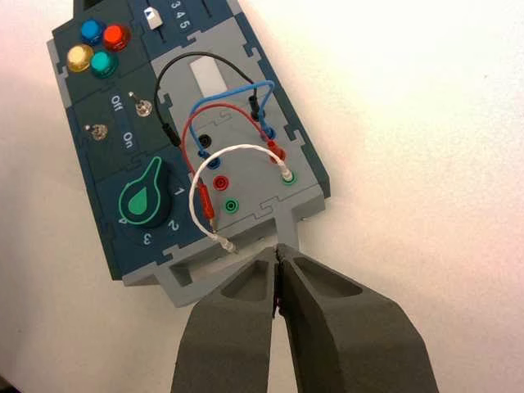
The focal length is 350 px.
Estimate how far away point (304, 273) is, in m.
0.106
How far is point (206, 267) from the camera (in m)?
0.356
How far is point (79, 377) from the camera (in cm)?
39.7
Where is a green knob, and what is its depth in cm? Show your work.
Location: (144, 196)
Endpoints: (126, 221), (167, 180)
Size in the image = sqrt((167 - 126)**2 + (221 - 180)**2) = 58 px
True size ~ 5.2 cm
Distance from the camera = focal length * true size / size in the image = 350 * 5.2 / 58 = 31.4 cm
